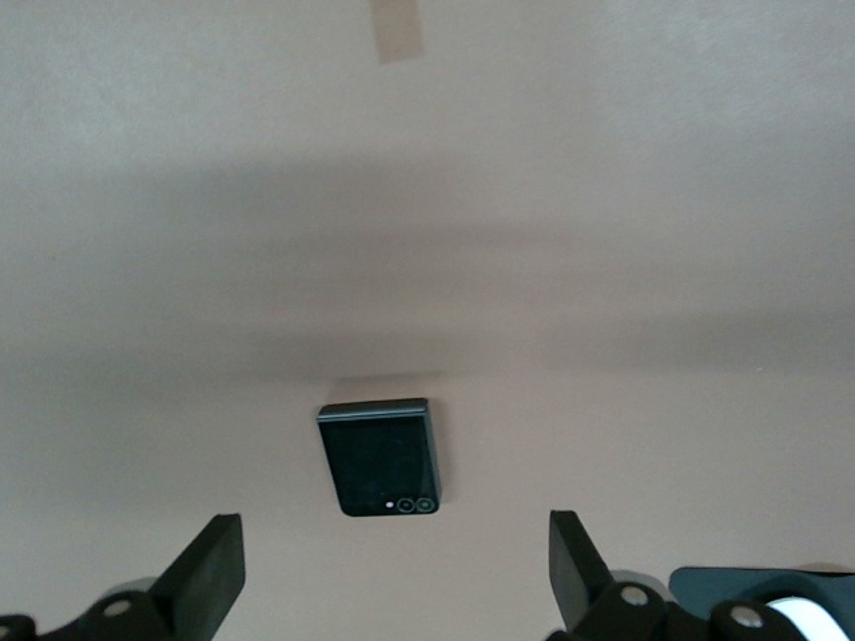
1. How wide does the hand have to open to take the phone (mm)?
around 71 mm
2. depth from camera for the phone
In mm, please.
around 341 mm
